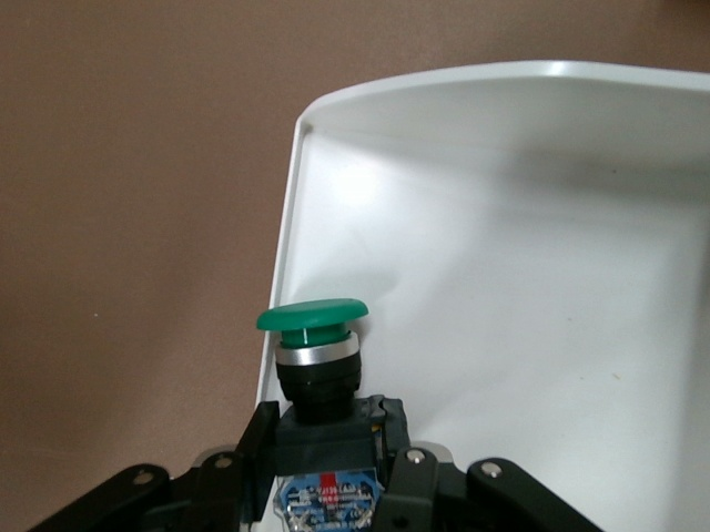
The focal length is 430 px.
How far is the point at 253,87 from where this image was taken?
0.257 meters

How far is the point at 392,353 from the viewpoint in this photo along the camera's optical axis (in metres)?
0.169

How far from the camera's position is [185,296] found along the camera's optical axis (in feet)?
0.850

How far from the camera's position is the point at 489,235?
166 millimetres

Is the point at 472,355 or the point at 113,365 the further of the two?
the point at 113,365

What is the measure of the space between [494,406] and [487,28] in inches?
8.35

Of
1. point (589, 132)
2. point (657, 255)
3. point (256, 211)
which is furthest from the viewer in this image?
point (256, 211)

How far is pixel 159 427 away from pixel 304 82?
0.226m

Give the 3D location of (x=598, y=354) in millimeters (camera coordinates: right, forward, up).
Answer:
(93, 164, -33)

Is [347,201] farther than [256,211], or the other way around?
[256,211]

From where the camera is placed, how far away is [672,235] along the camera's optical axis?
0.521 feet

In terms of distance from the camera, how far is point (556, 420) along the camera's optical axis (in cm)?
16.4

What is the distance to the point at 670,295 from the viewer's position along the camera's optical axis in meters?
0.158

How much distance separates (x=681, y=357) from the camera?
156 millimetres

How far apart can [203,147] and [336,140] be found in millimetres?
127

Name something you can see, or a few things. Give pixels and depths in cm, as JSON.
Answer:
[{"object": "green-capped button", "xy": [313, 331], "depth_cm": 14.1}]

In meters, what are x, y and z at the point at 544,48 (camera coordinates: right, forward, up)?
(0.108, 0.247, 0.128)
